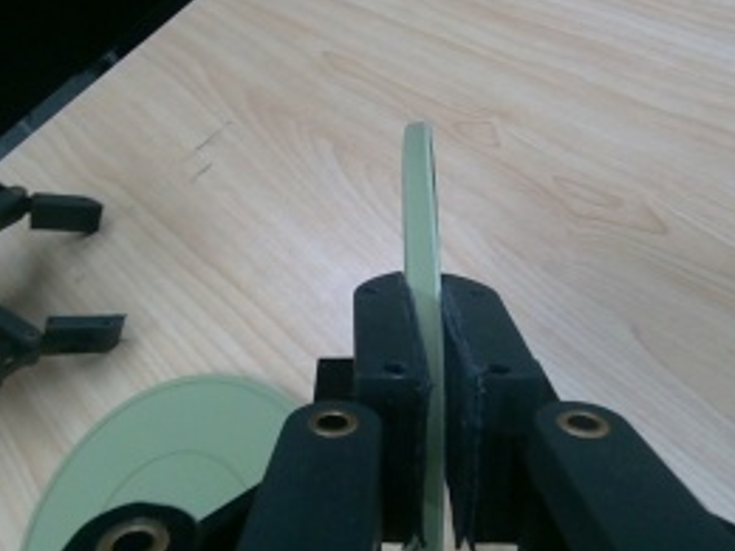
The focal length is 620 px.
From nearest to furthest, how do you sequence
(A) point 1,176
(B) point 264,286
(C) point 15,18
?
(B) point 264,286 → (A) point 1,176 → (C) point 15,18

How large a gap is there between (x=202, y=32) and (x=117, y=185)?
0.15 m

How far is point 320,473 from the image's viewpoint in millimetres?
63

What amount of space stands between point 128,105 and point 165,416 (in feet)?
0.86

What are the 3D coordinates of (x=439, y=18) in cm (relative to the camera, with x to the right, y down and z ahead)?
(4.7, -16.8, 40.3)

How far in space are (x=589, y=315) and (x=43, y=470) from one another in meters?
0.28

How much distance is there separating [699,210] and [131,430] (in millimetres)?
287

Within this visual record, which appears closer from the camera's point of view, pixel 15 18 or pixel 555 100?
pixel 555 100

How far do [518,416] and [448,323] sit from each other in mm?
21

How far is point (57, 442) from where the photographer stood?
1.039 ft

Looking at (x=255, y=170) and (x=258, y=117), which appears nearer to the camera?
(x=255, y=170)

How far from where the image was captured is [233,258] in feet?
1.14

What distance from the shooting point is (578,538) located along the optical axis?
0.191ft

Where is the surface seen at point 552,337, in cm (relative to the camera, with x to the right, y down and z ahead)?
(8.2, 2.8, 27.1)

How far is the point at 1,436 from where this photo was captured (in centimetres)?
33.0

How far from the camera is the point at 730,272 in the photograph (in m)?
0.26

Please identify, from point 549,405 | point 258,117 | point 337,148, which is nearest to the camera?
point 549,405

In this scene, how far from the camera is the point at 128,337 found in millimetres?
340

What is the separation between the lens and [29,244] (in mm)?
405

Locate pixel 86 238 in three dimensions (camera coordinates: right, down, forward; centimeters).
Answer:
(-17.9, -2.3, 39.2)

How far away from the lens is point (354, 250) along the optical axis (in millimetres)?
326

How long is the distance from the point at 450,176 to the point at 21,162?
0.33 m

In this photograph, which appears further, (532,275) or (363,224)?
(363,224)
